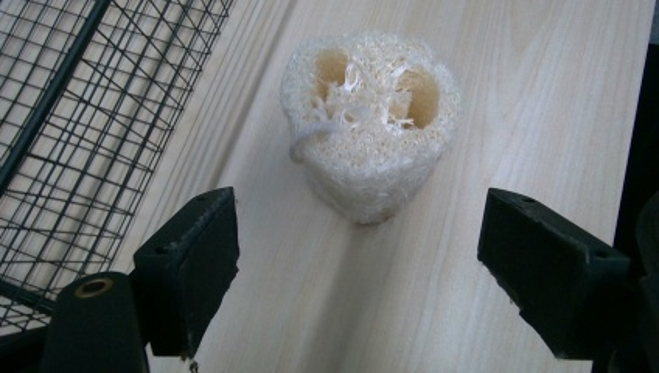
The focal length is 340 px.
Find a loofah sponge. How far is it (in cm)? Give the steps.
Location: (372, 95)
Endpoints: (290, 59), (432, 165)
Apparent size = √((432 − 290)² + (165 − 59)²) = 177 px
Actual size ≈ 5.9 cm
Depth = focal length × actual size ÷ apparent size = 340 × 5.9 ÷ 177 = 11.3 cm
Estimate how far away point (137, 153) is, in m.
0.192
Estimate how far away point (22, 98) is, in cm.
20.5
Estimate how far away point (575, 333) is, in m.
0.068
